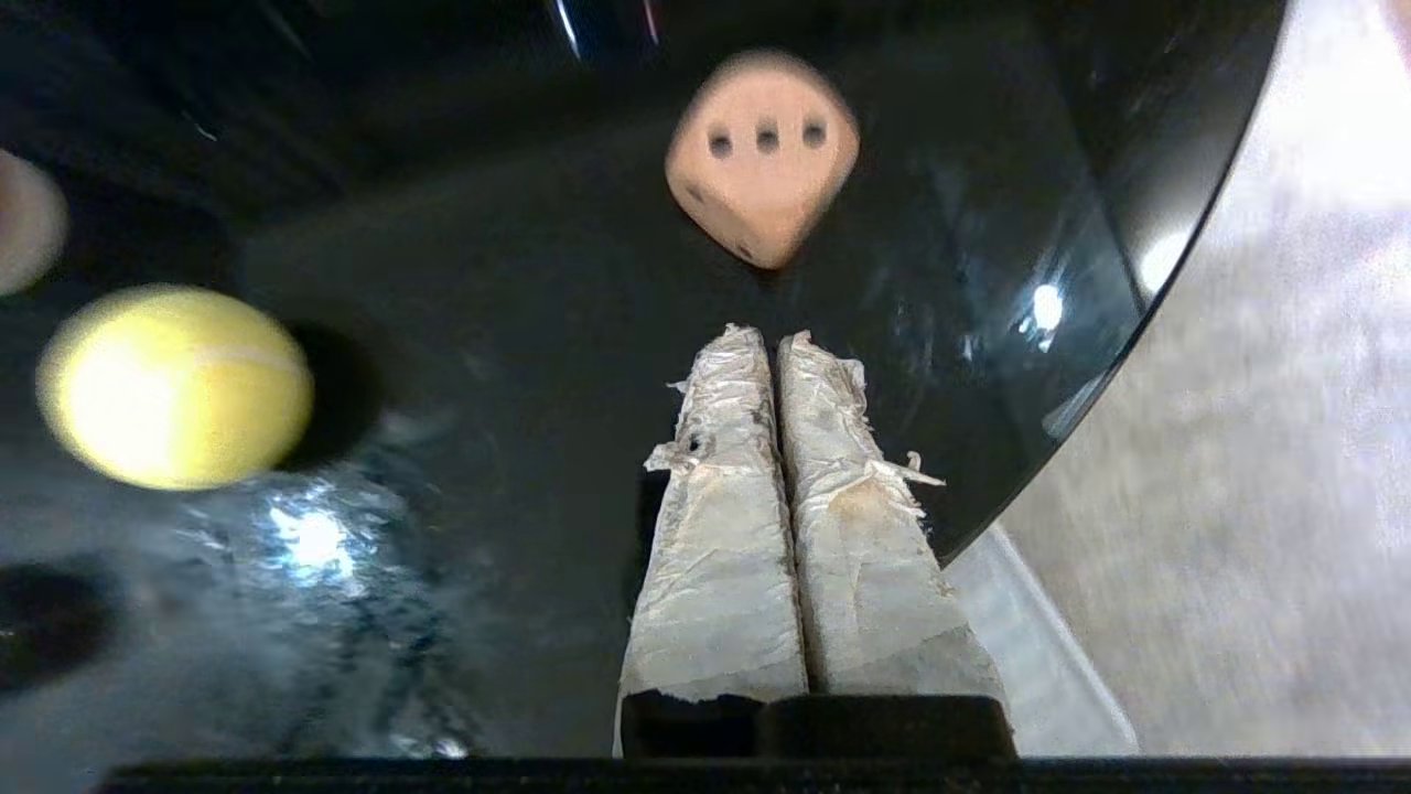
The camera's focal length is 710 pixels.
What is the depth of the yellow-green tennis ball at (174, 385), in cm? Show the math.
Real size ≈ 6.6 cm
Opposite edges: (163, 490), (186, 287)
Size in pixels = √((186 - 163)² + (490 - 287)²) = 204 px
Depth = focal length × real size / size in pixels = 710 × 6.6 / 204 = 23.0 cm
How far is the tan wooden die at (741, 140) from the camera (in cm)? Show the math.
Real size ≈ 5.7 cm
Opposite edges: (689, 105), (833, 201)
Size in pixels = √((833 - 689)² + (201 - 105)²) = 173 px
Depth = focal length × real size / size in pixels = 710 × 5.7 / 173 = 23.4 cm
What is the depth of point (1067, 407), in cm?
27.7
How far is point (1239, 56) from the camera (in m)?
0.283
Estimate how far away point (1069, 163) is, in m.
0.280
